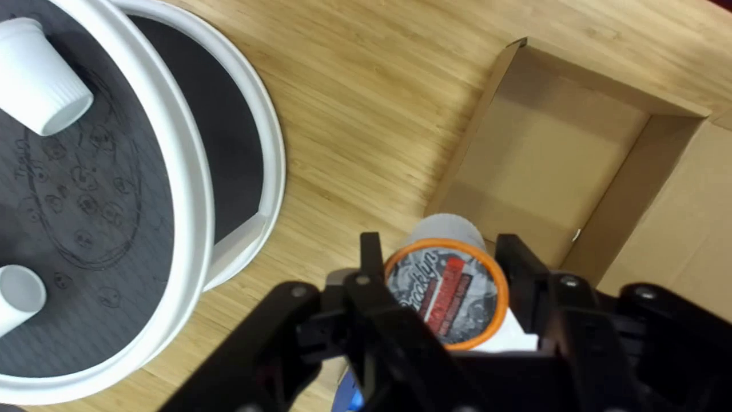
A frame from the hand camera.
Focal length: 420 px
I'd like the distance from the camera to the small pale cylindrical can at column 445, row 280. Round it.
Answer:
16cm
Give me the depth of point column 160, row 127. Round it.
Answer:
24cm
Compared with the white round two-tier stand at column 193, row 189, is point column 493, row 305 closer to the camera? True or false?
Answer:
true
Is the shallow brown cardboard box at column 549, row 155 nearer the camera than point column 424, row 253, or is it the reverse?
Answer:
point column 424, row 253
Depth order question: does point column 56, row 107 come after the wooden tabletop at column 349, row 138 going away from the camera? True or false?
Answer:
false
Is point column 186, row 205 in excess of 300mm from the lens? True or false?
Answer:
false
